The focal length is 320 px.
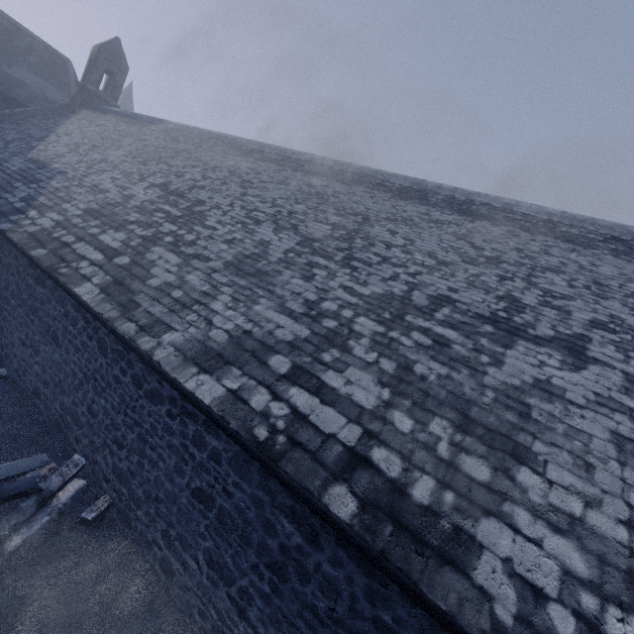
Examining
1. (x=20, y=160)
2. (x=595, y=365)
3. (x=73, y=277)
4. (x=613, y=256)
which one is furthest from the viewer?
(x=20, y=160)

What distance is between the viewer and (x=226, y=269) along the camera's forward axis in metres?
6.40

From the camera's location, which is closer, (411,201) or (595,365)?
(595,365)

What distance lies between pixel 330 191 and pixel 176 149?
7.37 metres

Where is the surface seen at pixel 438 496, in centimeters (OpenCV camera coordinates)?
(125, 185, 325)

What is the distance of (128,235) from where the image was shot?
736cm

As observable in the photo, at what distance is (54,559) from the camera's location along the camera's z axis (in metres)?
3.92

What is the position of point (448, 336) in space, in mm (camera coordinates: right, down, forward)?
(2049, 302, 4949)

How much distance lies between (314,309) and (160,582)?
4291 millimetres

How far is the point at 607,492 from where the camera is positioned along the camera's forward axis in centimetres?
325

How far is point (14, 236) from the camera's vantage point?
24.1 feet

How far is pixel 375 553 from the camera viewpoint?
2.91 meters

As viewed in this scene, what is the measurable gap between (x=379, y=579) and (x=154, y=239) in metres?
7.41

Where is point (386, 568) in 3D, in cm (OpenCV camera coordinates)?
(63, 227, 287)

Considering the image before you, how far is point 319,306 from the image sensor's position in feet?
18.1

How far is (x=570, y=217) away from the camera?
26.0ft

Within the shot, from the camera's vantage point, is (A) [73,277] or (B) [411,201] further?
(B) [411,201]

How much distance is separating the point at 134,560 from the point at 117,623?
73cm

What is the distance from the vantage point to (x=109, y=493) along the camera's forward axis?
16.5 ft

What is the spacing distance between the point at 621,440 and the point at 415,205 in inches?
281

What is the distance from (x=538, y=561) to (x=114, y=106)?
27.5 m

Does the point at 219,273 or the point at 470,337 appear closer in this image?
the point at 470,337

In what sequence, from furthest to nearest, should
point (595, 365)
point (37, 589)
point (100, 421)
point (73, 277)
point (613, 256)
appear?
point (613, 256), point (73, 277), point (100, 421), point (595, 365), point (37, 589)
